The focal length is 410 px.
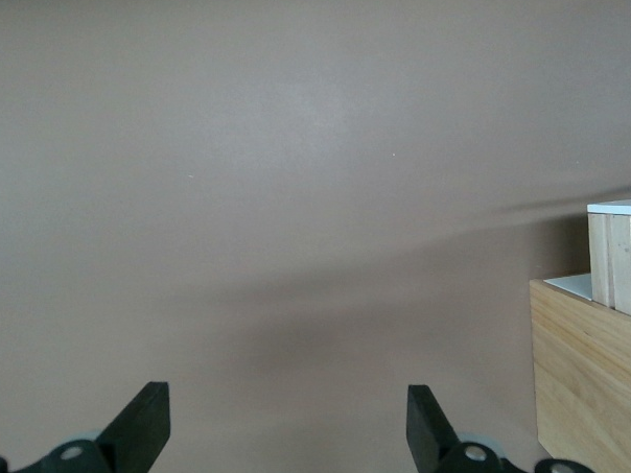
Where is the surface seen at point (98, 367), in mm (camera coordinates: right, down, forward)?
(-319, 192, 591)

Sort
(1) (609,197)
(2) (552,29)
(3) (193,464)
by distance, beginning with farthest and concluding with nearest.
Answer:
(3) (193,464), (1) (609,197), (2) (552,29)

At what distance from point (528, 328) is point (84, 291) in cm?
64.9

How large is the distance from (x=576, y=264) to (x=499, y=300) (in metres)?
0.121

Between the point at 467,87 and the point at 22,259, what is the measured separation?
661mm

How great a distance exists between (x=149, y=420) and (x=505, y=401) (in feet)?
2.027

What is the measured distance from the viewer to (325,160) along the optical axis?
21.77 inches

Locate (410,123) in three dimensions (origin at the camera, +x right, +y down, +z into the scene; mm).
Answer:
(128, -153, 548)

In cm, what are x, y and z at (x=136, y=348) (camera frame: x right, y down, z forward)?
(-26.1, 16.3, 58.6)

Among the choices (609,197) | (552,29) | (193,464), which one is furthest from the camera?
(193,464)

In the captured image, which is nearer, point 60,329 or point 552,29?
point 552,29

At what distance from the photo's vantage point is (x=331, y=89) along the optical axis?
1.767 feet

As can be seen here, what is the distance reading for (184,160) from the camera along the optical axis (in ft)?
1.804

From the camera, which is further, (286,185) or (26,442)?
(26,442)

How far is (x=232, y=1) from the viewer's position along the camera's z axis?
0.520 meters

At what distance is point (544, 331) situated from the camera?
0.559 meters

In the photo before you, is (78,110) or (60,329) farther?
(60,329)

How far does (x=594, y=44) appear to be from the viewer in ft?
1.765

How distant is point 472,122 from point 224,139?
33.8 centimetres

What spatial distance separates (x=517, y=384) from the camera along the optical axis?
0.607 metres

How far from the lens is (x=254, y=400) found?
1.976ft

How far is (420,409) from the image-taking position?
0.130 metres

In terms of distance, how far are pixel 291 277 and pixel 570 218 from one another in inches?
15.98
